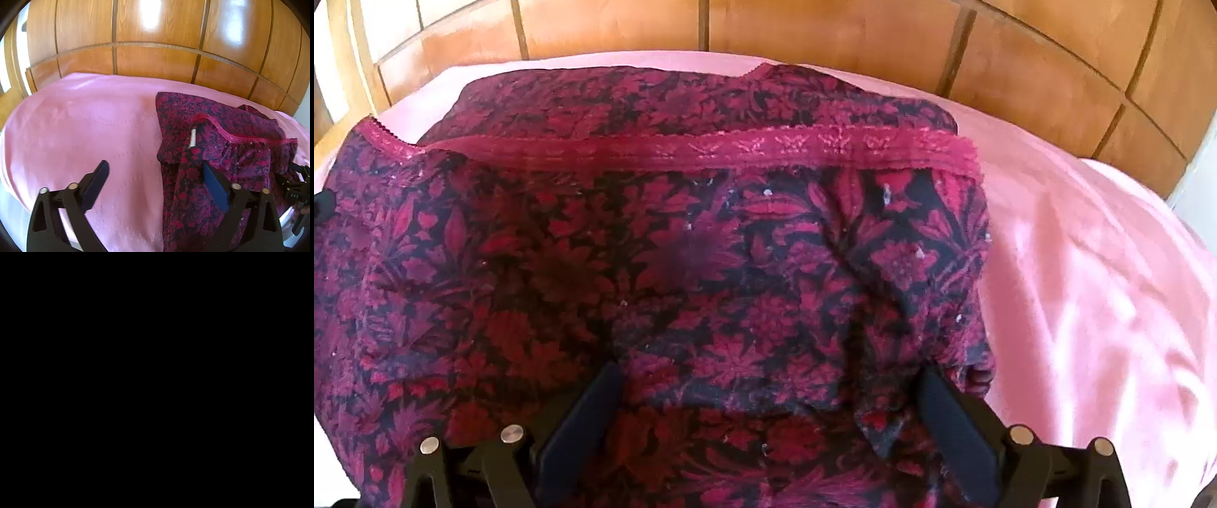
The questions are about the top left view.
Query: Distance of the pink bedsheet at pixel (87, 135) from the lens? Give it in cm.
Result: 23.8 cm
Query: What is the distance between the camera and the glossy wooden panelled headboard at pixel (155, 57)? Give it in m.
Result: 0.489 m
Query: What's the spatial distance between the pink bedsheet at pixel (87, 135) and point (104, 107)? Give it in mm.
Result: 99 mm
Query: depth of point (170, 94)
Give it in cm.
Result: 26.3 cm
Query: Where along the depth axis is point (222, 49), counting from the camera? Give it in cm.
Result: 40.0 cm
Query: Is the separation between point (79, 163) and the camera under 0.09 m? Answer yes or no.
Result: no
